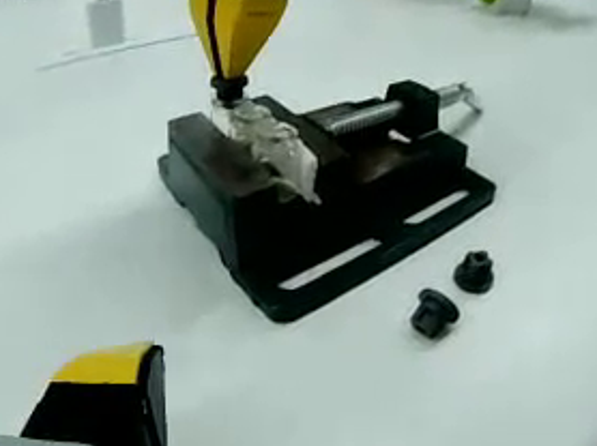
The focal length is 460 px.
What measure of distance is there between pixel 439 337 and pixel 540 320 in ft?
0.157

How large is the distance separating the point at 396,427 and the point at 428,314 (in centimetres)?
4.7

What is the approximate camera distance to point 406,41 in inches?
19.06

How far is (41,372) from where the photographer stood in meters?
0.155

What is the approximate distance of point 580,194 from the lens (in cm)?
24.7

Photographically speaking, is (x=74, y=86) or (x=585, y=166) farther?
(x=74, y=86)

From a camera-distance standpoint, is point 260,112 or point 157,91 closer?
point 260,112

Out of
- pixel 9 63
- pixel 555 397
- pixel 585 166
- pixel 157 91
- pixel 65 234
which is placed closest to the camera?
pixel 555 397

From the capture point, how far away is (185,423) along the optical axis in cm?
14.5

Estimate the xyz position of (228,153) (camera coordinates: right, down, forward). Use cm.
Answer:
(-3.1, -3.0, 19.6)

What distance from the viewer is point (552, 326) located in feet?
0.562

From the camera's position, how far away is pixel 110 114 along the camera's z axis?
32.1 centimetres

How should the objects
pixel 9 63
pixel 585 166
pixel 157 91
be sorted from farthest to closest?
pixel 9 63 > pixel 157 91 > pixel 585 166

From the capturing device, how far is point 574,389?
0.478 feet

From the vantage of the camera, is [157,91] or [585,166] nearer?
[585,166]

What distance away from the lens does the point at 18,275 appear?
0.193 m

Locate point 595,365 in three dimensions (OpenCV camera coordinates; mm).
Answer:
(118, 64, 152)

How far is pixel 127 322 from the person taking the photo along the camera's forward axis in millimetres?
178

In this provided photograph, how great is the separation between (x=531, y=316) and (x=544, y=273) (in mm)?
31

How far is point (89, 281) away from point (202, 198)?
6.8 centimetres

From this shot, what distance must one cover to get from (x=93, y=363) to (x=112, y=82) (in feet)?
1.094

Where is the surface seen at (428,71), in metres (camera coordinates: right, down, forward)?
(0.122, -0.144, 0.404)

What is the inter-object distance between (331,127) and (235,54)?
67mm
